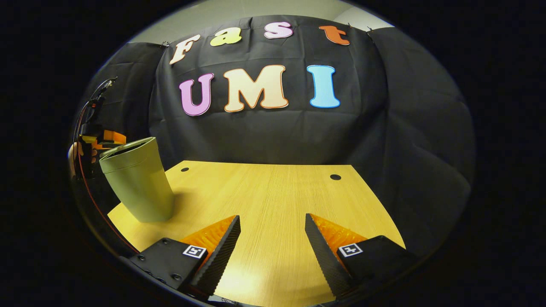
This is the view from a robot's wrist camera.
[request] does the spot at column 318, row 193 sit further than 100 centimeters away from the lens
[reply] no
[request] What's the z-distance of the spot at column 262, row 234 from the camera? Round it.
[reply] 33 centimeters
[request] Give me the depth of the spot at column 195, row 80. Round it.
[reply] 64 centimeters
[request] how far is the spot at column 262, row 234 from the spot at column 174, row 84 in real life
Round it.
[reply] 113 centimeters
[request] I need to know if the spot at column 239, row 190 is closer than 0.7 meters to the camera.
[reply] yes
